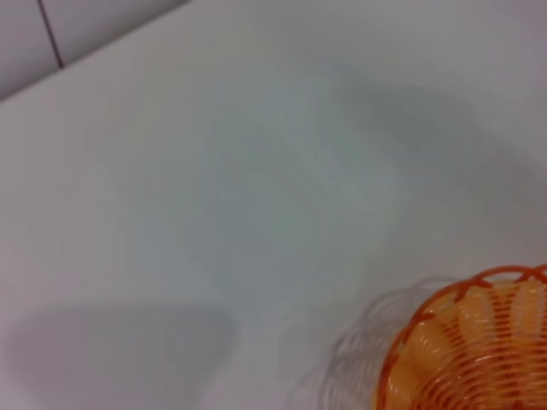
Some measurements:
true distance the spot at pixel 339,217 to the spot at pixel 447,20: 0.185 metres.
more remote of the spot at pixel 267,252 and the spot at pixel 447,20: The spot at pixel 447,20.
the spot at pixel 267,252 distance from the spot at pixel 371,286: 0.058 metres.
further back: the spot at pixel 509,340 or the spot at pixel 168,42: The spot at pixel 168,42.
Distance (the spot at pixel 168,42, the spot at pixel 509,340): 0.260 metres.
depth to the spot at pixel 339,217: 0.295 metres.
